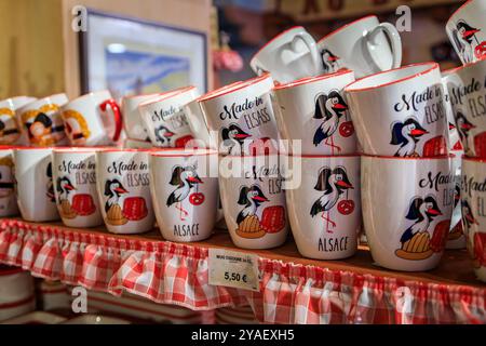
- Give the true size of the price tag @ (233, 269) along its longest axis. Roughly is fine. Don't use digits.
- five centimetres
- How far from the camera would you say the price tag @ (233, 269) is? Roughly is fine. Don't use digits.
- eighty-four centimetres
- What's the actual width across the mug with red rim @ (407, 210)? Roughly is fine. Don't use digits.
- eight centimetres
